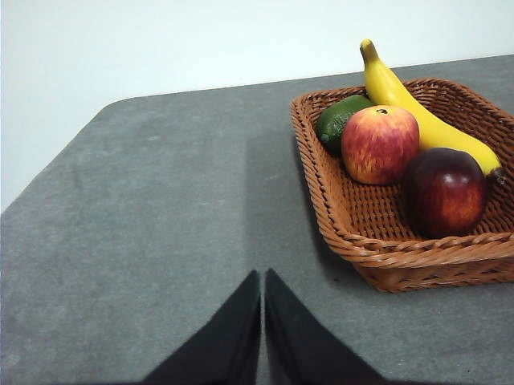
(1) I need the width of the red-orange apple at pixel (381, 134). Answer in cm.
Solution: 6.7 centimetres
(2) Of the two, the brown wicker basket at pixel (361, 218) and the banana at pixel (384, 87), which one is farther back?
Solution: The banana
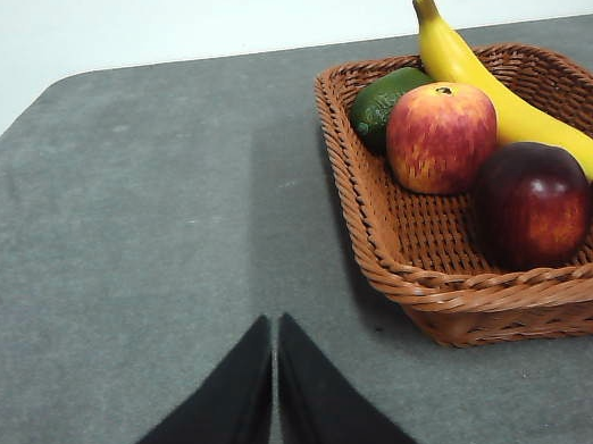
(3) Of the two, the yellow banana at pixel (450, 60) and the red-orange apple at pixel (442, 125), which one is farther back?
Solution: The yellow banana
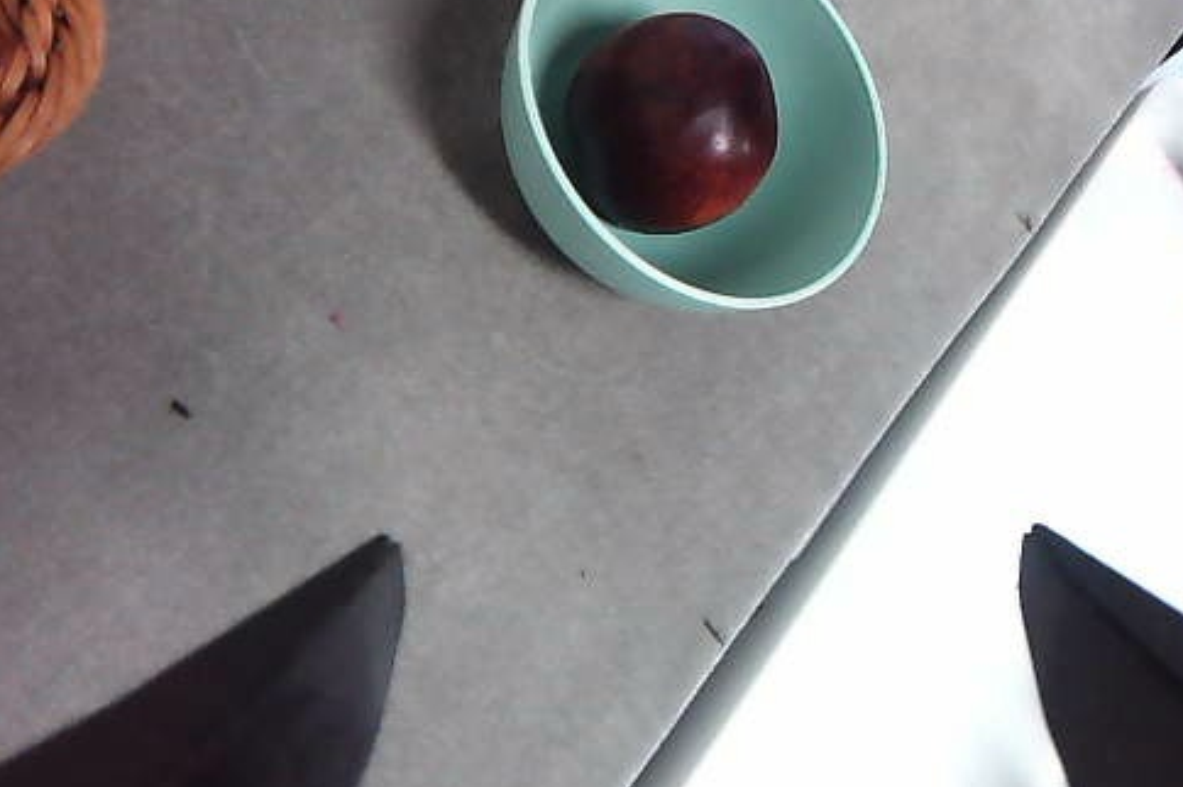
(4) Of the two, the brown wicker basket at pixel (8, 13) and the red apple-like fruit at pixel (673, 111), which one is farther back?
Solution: The red apple-like fruit
